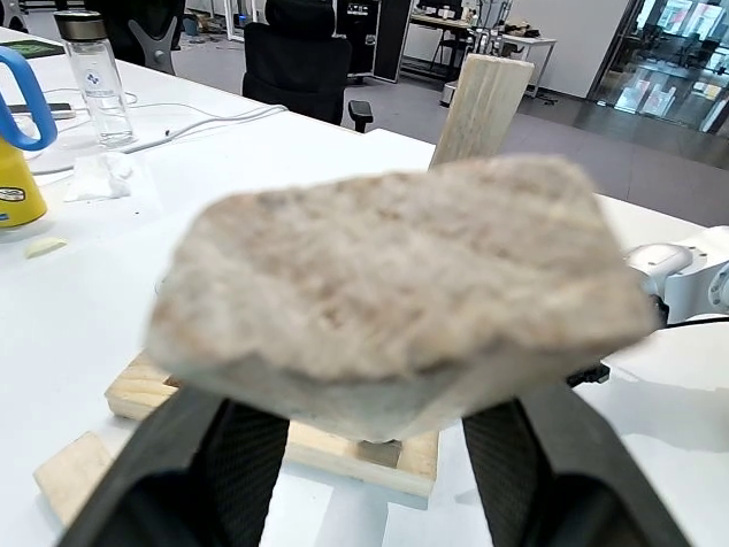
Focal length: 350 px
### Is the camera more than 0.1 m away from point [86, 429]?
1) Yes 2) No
1

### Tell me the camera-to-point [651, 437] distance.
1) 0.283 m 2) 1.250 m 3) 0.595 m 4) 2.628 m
1

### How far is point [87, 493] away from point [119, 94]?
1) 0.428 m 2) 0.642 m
2

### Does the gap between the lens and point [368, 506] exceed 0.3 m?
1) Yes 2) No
2

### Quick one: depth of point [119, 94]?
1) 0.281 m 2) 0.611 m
2

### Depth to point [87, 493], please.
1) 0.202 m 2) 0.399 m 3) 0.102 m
1

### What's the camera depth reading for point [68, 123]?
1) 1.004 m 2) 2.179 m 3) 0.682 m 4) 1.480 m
3

